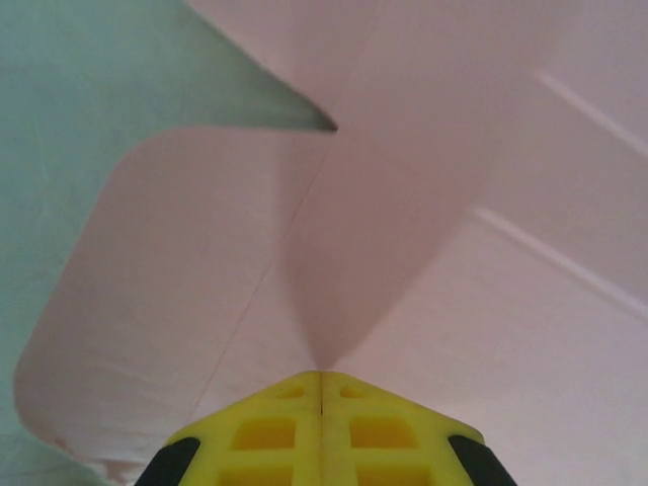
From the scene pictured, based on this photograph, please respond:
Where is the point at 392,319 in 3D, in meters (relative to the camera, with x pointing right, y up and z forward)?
(0.020, -0.020, 0.105)

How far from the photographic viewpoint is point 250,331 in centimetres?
9.9

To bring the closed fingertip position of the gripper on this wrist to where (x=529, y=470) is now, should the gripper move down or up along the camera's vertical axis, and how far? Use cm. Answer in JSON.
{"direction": "down", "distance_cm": 3.2}

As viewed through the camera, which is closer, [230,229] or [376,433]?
[376,433]

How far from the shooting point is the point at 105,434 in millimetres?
95

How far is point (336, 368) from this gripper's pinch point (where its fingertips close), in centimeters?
1.2

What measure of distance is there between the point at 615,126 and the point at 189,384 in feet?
0.44

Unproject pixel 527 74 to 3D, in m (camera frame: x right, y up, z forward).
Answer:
(0.056, 0.045, 0.105)

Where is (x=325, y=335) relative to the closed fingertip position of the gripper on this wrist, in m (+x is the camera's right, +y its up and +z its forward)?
(0.001, 0.012, 0.010)

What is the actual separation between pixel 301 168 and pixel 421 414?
0.06 metres

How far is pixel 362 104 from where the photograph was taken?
9.8 cm

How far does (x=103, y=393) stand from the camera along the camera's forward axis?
0.09 m

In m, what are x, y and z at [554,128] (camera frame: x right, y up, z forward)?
(0.065, 0.032, 0.108)

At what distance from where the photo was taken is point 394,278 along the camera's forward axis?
0.10 metres

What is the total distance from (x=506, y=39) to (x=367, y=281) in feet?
0.24

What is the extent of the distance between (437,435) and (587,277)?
81mm

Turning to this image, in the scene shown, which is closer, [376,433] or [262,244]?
[376,433]

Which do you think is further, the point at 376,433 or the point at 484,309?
the point at 484,309

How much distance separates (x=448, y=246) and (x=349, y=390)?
0.05 m

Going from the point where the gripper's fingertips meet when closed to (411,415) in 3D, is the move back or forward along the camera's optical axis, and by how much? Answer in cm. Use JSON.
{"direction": "back", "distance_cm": 2.4}

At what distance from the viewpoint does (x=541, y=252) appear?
111 mm

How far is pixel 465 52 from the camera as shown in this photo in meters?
0.10

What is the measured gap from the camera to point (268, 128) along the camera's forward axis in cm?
9.5

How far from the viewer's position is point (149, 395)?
0.315 ft

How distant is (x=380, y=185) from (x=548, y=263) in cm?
5.4
